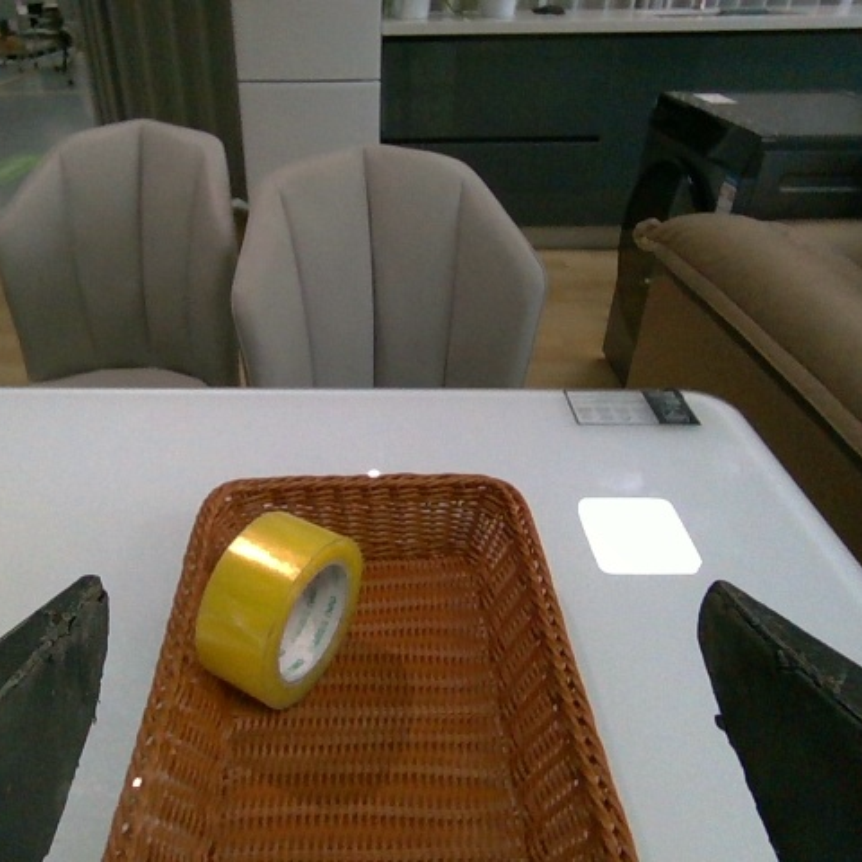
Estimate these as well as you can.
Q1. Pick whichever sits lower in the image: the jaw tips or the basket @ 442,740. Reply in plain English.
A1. In the image, the basket @ 442,740 appears lower than the jaw tips.

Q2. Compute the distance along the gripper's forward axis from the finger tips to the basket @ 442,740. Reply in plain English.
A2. 214 mm from the fingertips.

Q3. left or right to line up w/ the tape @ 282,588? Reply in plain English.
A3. The tape @ 282,588? left.

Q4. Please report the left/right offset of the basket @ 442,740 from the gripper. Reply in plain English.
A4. It's 52 mm right.

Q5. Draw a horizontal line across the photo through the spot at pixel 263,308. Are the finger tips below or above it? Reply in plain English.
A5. In the photo, the finger tips are below the spot at pixel 263,308.

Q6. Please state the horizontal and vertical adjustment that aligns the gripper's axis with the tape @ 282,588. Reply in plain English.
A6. Move 45 mm left and 215 mm down.

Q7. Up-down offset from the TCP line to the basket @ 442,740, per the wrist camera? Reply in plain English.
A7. Should be 315 mm down.

